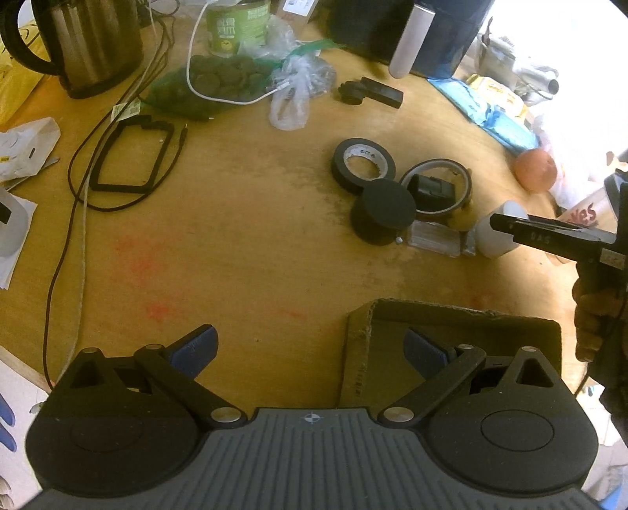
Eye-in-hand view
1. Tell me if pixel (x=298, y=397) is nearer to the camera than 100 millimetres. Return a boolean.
false
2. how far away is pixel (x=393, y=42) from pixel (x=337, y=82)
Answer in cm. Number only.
13.3
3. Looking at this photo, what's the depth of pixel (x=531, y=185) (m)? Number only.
0.367
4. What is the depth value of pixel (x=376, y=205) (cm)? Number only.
26.5
